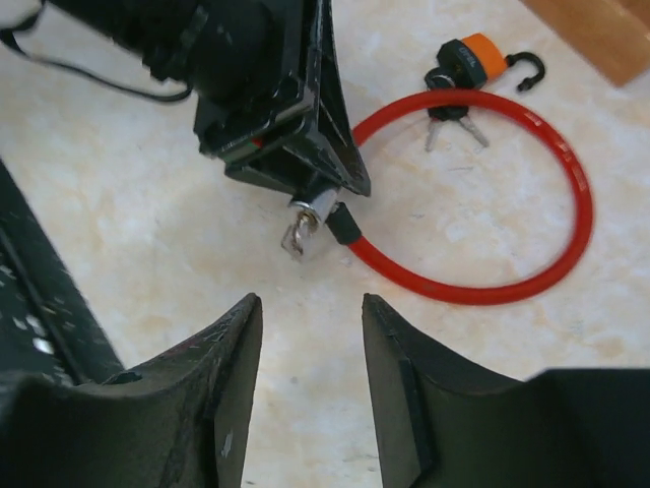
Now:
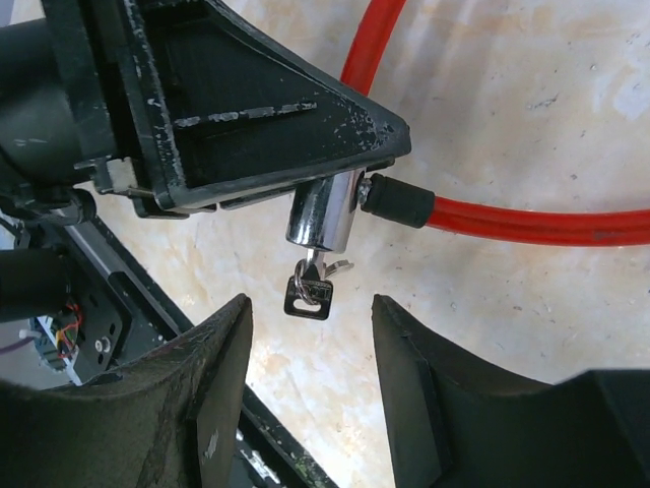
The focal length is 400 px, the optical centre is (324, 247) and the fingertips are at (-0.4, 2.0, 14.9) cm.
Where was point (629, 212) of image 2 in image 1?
[442, 283]
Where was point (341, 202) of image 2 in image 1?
[326, 205]
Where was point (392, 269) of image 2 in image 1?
[296, 277]
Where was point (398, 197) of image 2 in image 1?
[348, 221]
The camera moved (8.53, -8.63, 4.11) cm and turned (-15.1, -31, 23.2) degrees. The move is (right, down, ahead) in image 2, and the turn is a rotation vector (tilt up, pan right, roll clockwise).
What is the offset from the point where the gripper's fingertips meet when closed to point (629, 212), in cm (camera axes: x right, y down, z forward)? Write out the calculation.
Match in image 1: (442, 283)
Lens distortion: small
Corrected for the turn = (442, 283) rotated by (15.1, 31, -23.2) degrees = (745, 38)
Parallax in y = 38 - 212 = -174 px
Pixels from centre = 38 - 247 = -209 px
Depth = (focal length · move down - pixels from centre · move ahead) / parallax = (400 · (-8.63) - (-209) · 4.11) / (-174) = (-3452 - (-858.99)) / (-174) = -2593.01 / (-174) = 14.9 cm
Right of the camera = (x - centre x) · depth / focal length = (629 - 324) · 14.9 / 400 = 11.4 cm
Down from the camera = (y - centre y) · depth / focal length = (212 - 247) · 14.9 / 400 = -1.3 cm
Offset = (right, down, depth) - fingertips = (11.4, -1.3, 14.9) - (-0.4, 2.0, 14.9) = (11.8, -3.3, 0.0) cm
If I closed now, would that point be between the fingertips? no
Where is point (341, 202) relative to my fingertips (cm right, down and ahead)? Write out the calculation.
Match in image 1: (326, 205)
Lens distortion: small
Corrected for the turn = (326, 205) rotated by (15.1, 31, -23.2) degrees = (522, 29)
Parallax in x = 522 - 341 = 181 px
Pixels from centre = 522 - 324 = 198 px
Depth = (focal length · move right - pixels from centre · move ahead) / parallax = (400 · 8.53 - 198 · 4.11) / 181 = (3412 - 813.78) / 181 = 2598.22 / 181 = 14.4 cm
Right of the camera = (x - centre x) · depth / focal length = (341 - 324) · 14.4 / 400 = 0.6 cm
Down from the camera = (y - centre y) · depth / focal length = (202 - 247) · 14.4 / 400 = -1.6 cm
Offset = (right, down, depth) - fingertips = (0.6, -1.6, 14.4) - (-0.4, 2.0, 14.9) = (1.0, -3.6, -0.5) cm
If I closed now, would that point be between the fingertips? no
